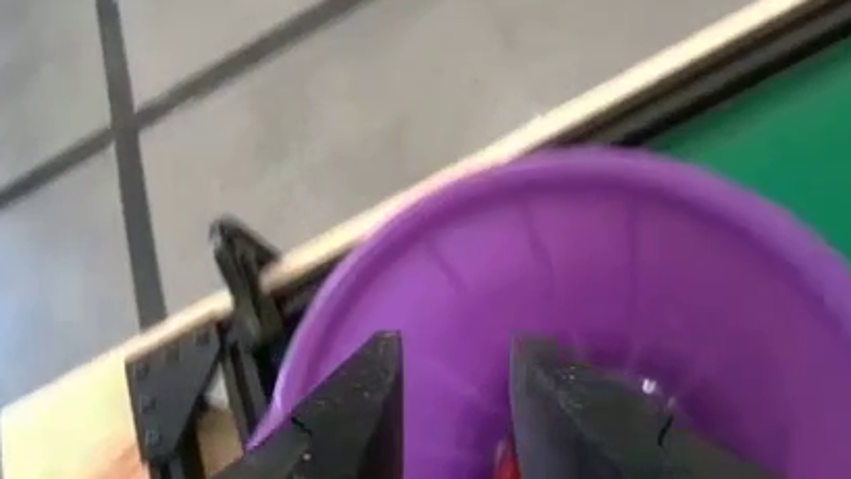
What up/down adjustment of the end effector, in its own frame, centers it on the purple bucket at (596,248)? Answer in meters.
down by 0.02 m
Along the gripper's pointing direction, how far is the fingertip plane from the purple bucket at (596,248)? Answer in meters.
0.11 m
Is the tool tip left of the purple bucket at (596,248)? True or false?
true
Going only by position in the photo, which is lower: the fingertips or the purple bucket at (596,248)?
the fingertips
